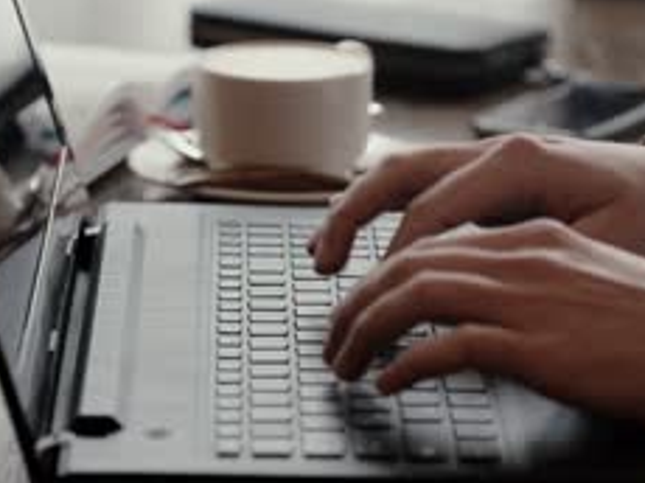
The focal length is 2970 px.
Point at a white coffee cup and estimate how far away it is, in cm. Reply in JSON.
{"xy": [284, 105], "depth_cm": 161.6}
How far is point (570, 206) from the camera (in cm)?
145.8
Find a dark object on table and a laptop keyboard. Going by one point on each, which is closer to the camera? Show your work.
Dark object on table: pixel (385, 35), depth ≈ 186.7 cm
Laptop keyboard: pixel (304, 383), depth ≈ 129.8 cm
Compare the depths: 129.8 < 186.7
Closer to the camera: laptop keyboard
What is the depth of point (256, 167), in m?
1.62
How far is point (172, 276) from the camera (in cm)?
142.3
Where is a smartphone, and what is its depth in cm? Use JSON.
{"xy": [584, 110], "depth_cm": 174.1}
